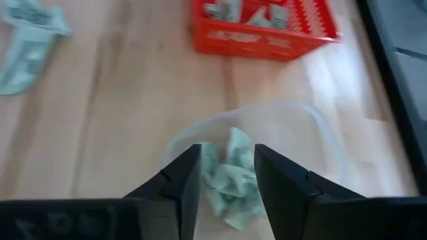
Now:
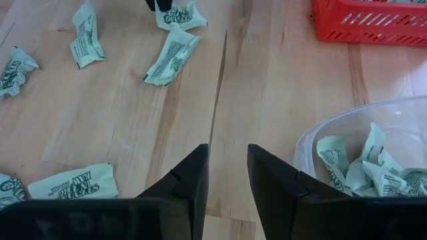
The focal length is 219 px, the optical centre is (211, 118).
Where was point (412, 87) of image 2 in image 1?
[272, 94]
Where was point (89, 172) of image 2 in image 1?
out of view
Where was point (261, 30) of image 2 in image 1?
[141, 38]
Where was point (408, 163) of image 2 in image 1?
hidden
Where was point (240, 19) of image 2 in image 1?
[116, 26]
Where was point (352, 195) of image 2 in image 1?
[219, 194]
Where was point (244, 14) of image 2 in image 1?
[123, 20]
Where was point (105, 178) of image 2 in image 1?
out of view
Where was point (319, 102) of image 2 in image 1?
[196, 109]
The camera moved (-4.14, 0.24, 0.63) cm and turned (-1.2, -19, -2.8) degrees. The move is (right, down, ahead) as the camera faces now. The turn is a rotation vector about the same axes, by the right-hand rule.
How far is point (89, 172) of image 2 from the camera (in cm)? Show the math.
Match in image 1: out of view, so can't triangulate
Estimated depth ≈ 16.5 cm
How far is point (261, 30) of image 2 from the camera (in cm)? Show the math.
Match in image 1: (141, 38)
Lens distortion: small
Corrected for the turn = (141, 38) rotated by (1.2, 19, 2.8) degrees = (220, 35)
Disparity in x = 220 - 261 = -41 px
Pixels from centre = 220 - 211 = 9 px
Depth = (focal length × move right - pixels from centre × move ahead) / disparity = (219 × (-4.14) - 9 × 0.63) / (-41) = (-906.66 - 5.67) / (-41) = -912.33 / (-41) = 22.3 cm
